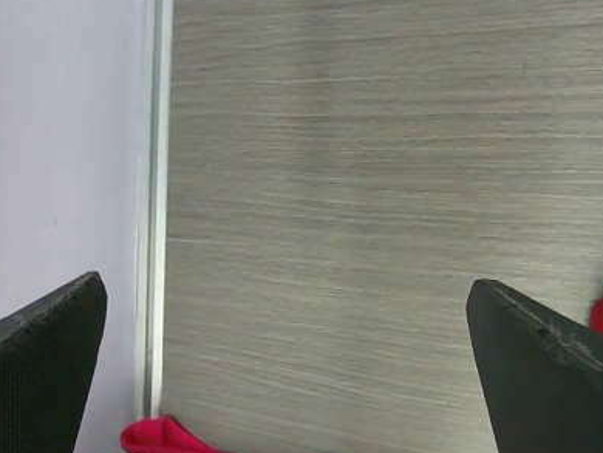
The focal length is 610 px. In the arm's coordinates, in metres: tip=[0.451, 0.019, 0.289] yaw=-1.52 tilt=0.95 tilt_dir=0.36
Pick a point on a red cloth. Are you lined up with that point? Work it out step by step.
Red cloth: at (158, 439)
Going straight down, the gripper lands at: (455, 247)
Offset right in the image ≈ -0.228 m
Offset up in the image ≈ -0.156 m
Image right, in the arm's axes = (cos(yaw), sin(yaw)) = (cos(-1.52), sin(-1.52)) = (0.051, -0.999)
Image up, in the arm's axes = (-sin(yaw), cos(yaw)) = (0.999, 0.051)
Move = offset right * image right + offset up * image up = -0.228 * (0.051, -0.999) + (-0.156) * (0.999, 0.051) = (-0.167, 0.220) m
Target = tip + move = (0.451, 0.019) + (-0.167, 0.220) = (0.284, 0.239) m
Distance to move = sqrt((-0.167)^2 + 0.220^2) = 0.276 m
Lined up (within 0.02 m)? 0.276 >= 0.02, so no
